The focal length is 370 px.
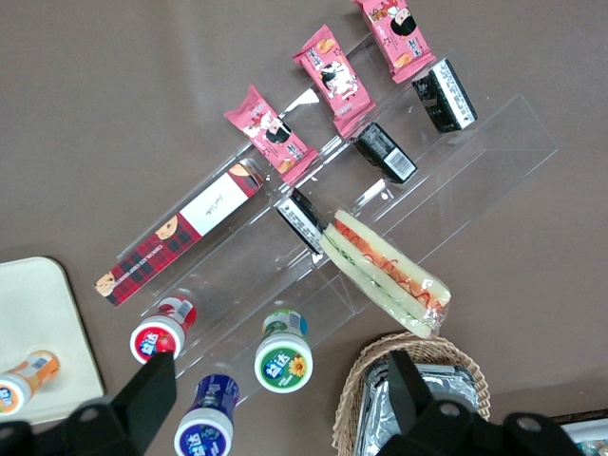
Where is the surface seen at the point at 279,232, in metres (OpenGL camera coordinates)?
(-0.043, -0.006, -0.550)

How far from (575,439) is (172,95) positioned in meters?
0.82

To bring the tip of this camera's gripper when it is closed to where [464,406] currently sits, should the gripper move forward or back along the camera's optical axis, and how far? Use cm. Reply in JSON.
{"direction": "back", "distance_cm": 5.8}

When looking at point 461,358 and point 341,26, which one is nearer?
point 341,26

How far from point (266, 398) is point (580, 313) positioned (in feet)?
1.76

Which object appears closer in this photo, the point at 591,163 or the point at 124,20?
the point at 124,20

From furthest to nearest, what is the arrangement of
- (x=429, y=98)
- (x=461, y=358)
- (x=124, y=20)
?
1. (x=461, y=358)
2. (x=124, y=20)
3. (x=429, y=98)

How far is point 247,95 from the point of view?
47.2 centimetres

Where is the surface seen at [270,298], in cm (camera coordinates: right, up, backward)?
(-5.8, -10.8, -56.3)

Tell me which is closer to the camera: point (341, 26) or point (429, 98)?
point (429, 98)

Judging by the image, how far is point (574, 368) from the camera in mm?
613

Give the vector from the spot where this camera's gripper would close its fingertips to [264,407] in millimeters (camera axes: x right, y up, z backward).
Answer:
(-63, -245, -453)

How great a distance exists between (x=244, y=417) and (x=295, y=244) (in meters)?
0.31

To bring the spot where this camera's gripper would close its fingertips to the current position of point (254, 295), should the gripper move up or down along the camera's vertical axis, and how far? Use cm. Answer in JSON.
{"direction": "down", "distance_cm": 5.1}

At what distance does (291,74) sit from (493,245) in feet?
1.32

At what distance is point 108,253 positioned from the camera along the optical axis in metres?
0.55

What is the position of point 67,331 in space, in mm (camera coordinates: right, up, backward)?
(-378, -161, -570)

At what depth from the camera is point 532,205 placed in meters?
0.56

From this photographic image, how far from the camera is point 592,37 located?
51.9cm

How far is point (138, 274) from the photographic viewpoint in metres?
0.45

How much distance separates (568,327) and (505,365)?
0.12 m

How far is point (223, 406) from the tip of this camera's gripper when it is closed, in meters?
0.27

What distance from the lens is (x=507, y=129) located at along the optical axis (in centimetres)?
53.7

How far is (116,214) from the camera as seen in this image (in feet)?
1.78

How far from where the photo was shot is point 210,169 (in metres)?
0.53

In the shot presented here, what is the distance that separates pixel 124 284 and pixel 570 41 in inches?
27.25

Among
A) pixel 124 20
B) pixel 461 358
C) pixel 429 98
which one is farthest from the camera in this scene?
pixel 461 358
